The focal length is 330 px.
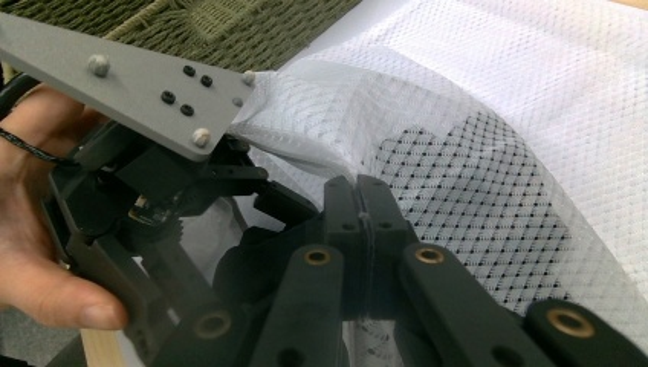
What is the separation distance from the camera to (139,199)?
0.440 feet

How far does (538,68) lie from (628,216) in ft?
0.441

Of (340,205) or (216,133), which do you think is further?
(216,133)

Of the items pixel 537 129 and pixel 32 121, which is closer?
pixel 32 121

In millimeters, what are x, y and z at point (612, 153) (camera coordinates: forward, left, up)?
(223, -195, 20)

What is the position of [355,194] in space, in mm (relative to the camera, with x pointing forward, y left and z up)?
(108, -10, -4)

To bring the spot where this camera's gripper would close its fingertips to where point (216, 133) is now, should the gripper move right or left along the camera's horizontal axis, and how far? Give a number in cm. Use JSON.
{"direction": "left", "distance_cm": 4.6}

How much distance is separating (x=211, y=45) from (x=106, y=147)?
0.237 m

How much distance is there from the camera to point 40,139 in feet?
0.460

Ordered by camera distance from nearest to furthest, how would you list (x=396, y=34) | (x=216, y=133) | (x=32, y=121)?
1. (x=216, y=133)
2. (x=32, y=121)
3. (x=396, y=34)

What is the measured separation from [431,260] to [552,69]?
0.277 m

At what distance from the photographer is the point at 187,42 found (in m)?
0.303

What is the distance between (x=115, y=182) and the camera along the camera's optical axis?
131mm

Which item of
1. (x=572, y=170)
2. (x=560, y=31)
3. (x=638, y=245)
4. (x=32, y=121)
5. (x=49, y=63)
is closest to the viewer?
(x=49, y=63)

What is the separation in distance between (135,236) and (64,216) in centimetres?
2.5

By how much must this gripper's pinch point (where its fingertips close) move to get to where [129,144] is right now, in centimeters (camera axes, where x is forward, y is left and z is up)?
(0.4, 7.7, 2.0)

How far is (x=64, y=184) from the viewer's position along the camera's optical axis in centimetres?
12.4

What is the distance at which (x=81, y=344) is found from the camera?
311 millimetres

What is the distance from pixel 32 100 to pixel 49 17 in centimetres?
41.2

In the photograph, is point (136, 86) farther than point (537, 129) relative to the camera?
No

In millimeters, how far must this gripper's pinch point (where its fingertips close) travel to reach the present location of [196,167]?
60

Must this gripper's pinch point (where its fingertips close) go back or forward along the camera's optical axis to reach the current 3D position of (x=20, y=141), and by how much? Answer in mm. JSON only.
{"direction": "forward", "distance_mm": 23}

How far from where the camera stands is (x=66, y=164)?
127mm

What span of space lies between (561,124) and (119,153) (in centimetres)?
28.0

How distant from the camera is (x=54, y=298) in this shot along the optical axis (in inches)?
4.78

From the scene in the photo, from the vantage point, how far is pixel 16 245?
5.33 inches

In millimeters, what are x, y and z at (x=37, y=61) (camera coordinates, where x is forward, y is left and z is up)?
(88, 76, 32)
